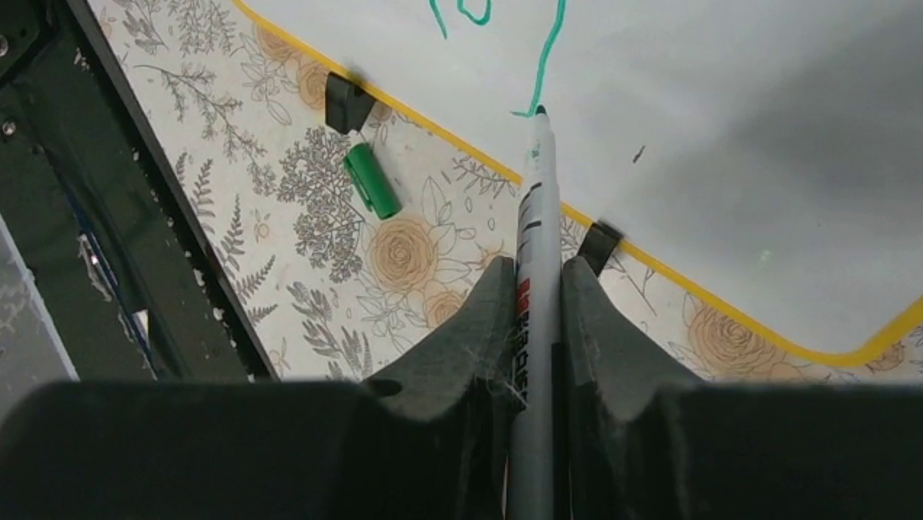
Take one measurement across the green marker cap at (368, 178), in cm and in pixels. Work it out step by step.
True span ≈ 4.1 cm
Endpoints: (352, 148), (389, 217)
Span in pixels = √((389 - 352)² + (217 - 148)²) = 78 px
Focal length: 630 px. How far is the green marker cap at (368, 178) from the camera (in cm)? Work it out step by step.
Distance = focal length · true span / span in pixels = 630 · 4.1 / 78 = 33.1 cm
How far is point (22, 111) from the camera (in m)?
0.413
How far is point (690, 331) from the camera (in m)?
0.287
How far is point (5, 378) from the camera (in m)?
0.423
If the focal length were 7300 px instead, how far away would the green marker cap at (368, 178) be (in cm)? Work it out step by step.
Distance = focal length · true span / span in pixels = 7300 · 4.1 / 78 = 383.7 cm
